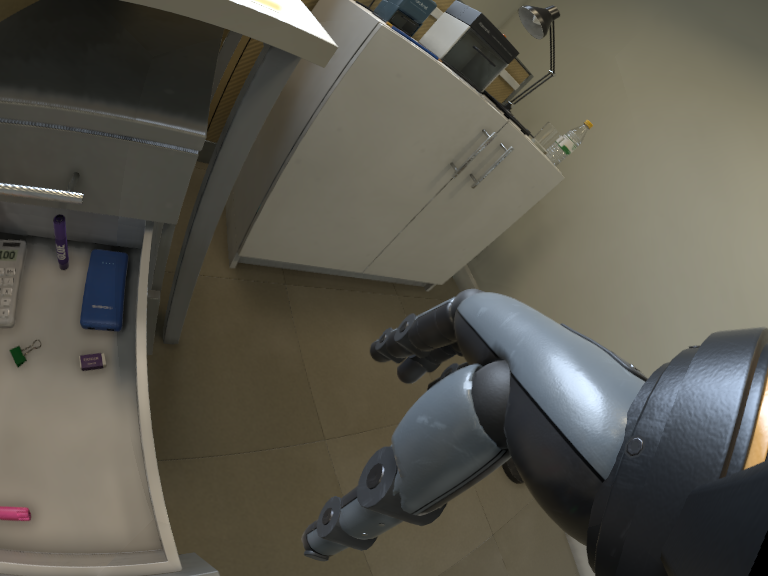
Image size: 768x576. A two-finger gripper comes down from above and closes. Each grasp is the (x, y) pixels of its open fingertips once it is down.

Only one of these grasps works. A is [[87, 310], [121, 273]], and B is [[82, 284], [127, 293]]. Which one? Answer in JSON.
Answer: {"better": "B", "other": "too_narrow"}

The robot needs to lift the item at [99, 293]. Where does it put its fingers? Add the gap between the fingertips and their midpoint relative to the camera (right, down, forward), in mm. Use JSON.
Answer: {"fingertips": [[79, 288], [130, 293]], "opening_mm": 89, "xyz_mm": [-424, 4, 400]}

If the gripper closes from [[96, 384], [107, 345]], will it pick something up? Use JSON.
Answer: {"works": true}

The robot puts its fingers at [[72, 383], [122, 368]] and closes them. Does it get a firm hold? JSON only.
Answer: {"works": false, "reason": "slips"}

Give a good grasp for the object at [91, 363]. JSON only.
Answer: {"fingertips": [[92, 349], [95, 377]]}

